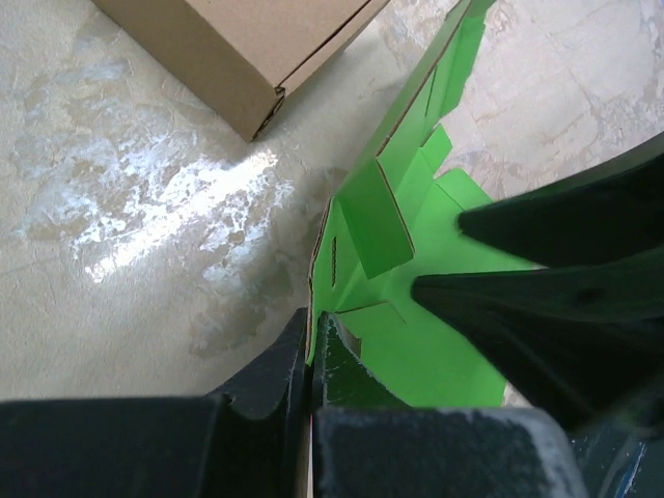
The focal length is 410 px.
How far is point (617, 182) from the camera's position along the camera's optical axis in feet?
0.465

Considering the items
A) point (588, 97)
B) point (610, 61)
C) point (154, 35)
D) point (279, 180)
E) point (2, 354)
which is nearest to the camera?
point (2, 354)

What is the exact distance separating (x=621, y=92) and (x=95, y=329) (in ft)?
1.547

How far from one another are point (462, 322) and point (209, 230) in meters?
0.122

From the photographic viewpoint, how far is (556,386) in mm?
141

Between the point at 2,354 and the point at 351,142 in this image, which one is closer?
the point at 2,354

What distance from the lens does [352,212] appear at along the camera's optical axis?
122mm

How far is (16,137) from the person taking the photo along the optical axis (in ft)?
0.537

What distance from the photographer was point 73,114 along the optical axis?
0.174 meters

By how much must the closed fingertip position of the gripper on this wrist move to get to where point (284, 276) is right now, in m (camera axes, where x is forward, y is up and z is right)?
(0.060, 0.012, -0.019)

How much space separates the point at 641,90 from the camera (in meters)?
0.403

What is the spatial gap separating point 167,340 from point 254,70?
0.121 meters

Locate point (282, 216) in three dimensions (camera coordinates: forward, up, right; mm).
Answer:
(212, 19, -29)

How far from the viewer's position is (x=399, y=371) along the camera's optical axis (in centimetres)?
21.3

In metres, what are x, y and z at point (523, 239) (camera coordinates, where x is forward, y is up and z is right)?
(0.183, 0.006, 0.084)

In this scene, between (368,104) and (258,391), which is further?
(368,104)

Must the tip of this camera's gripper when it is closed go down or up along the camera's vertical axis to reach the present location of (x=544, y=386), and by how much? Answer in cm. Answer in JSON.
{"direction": "down", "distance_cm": 2.4}

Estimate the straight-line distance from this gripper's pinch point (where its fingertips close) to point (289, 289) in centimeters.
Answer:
6.2

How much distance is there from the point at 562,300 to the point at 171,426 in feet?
0.363

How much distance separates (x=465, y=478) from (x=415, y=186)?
225 millimetres

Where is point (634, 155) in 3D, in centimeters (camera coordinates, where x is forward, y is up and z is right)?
(14.2, 3.4, 10.5)

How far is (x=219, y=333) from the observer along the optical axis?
190mm

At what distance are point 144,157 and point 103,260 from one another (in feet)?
0.166

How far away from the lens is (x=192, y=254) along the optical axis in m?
0.189

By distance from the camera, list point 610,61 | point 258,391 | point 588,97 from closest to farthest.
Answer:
point 258,391 < point 588,97 < point 610,61

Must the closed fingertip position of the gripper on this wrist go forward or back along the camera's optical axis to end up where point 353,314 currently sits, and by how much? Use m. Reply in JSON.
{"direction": "forward", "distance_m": 0.051}
